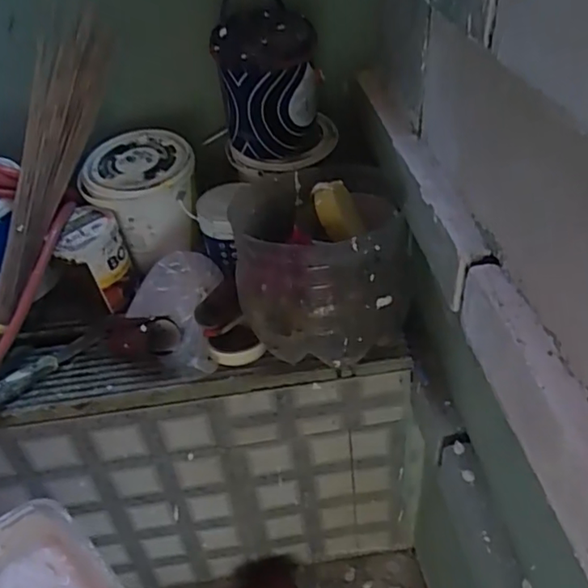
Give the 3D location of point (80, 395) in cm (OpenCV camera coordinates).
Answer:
(-29.9, 14.1, 84.4)

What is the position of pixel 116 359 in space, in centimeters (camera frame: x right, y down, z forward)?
(-26.4, 9.7, 89.3)

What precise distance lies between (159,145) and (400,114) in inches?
15.17

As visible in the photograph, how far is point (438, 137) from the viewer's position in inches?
27.72

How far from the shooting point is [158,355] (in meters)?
0.856

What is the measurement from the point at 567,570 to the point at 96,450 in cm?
62.9

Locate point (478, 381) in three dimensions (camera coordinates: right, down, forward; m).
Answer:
(0.246, 0.116, 0.790)

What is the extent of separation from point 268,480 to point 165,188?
0.495 m

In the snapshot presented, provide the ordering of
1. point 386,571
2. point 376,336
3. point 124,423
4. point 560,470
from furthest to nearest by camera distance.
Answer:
point 386,571
point 124,423
point 376,336
point 560,470

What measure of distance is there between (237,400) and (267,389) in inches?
1.83

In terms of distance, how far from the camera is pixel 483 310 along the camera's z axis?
1.822 ft

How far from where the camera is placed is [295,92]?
0.823 metres

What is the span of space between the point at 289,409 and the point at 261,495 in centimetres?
21.2

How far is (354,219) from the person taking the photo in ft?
2.581

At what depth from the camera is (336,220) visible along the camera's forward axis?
795mm

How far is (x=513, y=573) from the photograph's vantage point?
622 mm

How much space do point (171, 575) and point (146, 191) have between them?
72.3cm

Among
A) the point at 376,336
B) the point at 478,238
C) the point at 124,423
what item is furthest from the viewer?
the point at 124,423

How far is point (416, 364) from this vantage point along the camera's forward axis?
865 millimetres

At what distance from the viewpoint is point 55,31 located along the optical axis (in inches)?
34.09

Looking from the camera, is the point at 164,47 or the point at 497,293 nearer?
the point at 497,293

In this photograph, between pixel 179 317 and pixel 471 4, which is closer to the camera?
pixel 471 4
